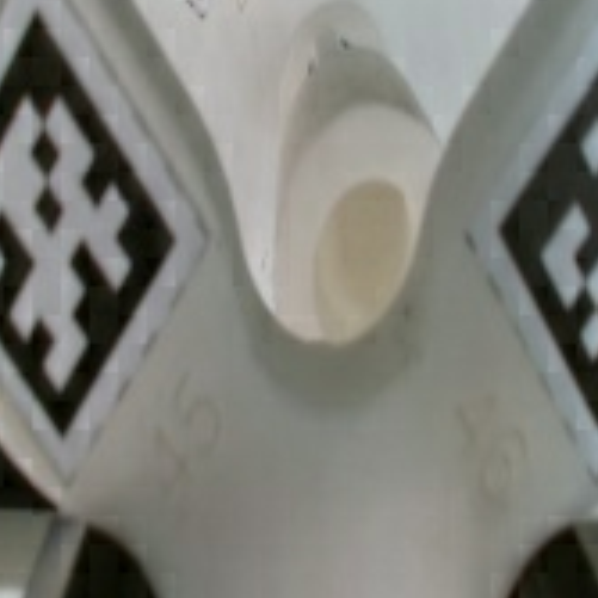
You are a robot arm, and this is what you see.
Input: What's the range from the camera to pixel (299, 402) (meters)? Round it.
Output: 0.07 m
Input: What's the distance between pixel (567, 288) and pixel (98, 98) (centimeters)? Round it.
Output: 5 cm
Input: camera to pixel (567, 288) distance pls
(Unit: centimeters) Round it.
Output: 6 cm
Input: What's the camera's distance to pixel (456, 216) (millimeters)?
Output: 63 mm
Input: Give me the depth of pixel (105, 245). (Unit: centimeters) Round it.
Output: 6 cm
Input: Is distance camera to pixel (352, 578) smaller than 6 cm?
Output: no
